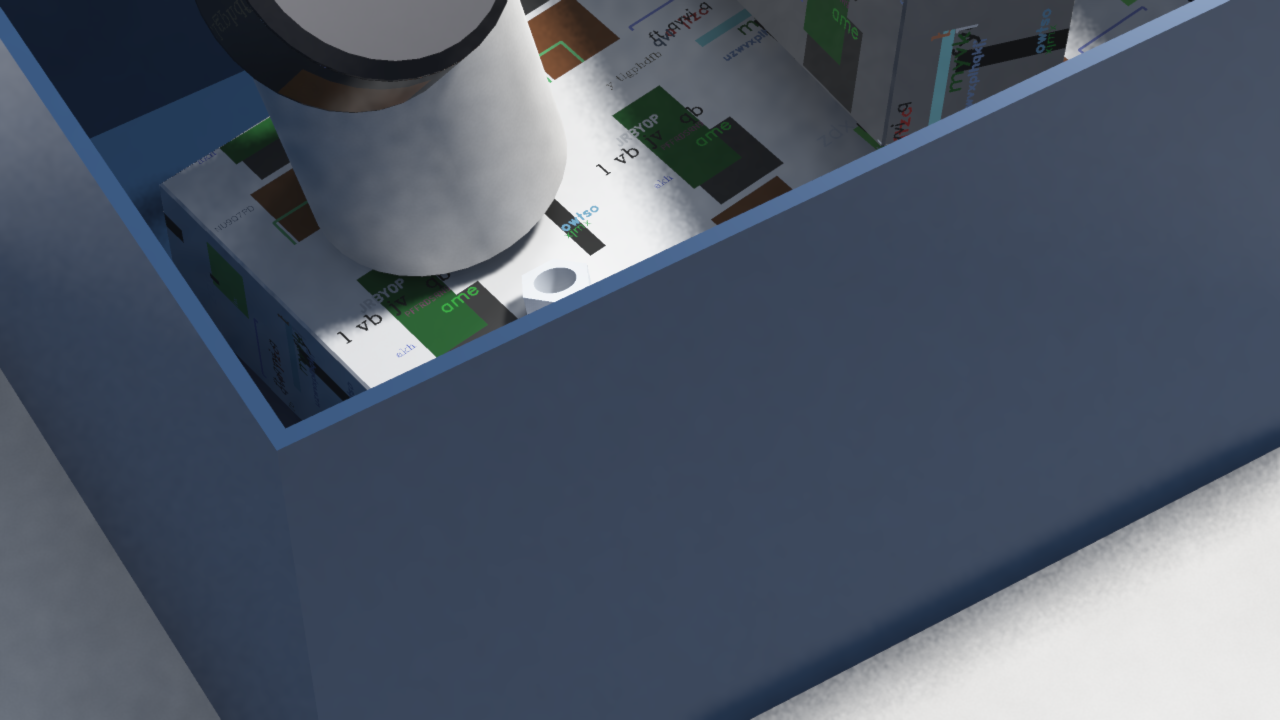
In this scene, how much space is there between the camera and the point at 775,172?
1210 mm

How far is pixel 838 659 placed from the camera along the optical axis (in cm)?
116.4

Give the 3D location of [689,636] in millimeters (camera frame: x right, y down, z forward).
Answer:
(14, 75, 1110)

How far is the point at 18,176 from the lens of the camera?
108.7cm

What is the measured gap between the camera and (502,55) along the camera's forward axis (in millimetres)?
1134

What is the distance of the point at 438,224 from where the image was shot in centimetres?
116.3

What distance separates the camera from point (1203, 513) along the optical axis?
1202 millimetres

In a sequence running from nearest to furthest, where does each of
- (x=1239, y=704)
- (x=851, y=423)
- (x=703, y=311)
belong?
(x=703, y=311) → (x=851, y=423) → (x=1239, y=704)

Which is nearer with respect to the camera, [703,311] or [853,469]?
[703,311]

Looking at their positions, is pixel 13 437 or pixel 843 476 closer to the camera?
pixel 843 476

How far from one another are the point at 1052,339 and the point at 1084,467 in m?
0.072

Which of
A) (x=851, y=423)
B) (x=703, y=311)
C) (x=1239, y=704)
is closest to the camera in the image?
(x=703, y=311)

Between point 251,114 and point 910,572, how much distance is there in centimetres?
28.8

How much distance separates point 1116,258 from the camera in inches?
42.87

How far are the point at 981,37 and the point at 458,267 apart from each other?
6.52 inches

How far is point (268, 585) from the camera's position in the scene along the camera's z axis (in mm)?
1024

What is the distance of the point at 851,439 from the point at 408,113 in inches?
6.10

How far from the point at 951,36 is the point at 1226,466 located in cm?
16.3

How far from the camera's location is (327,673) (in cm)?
102.7

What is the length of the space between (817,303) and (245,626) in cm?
17.8

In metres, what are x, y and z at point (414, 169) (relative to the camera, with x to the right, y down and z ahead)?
(-0.063, -0.054, 1.142)

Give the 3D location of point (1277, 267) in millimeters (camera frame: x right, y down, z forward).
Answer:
(179, -26, 1139)
